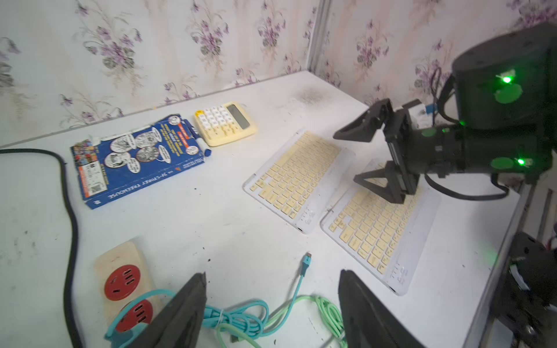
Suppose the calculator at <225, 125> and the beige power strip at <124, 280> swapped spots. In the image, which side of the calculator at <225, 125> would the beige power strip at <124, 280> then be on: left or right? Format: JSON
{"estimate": "right"}
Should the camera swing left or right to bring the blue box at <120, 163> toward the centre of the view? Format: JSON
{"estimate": "left"}
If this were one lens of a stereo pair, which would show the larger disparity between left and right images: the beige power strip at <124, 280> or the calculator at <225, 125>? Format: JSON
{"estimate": "the beige power strip"}
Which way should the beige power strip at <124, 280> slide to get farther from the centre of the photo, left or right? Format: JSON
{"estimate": "left"}
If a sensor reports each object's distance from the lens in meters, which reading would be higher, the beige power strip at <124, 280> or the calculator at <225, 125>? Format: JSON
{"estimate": "the calculator"}
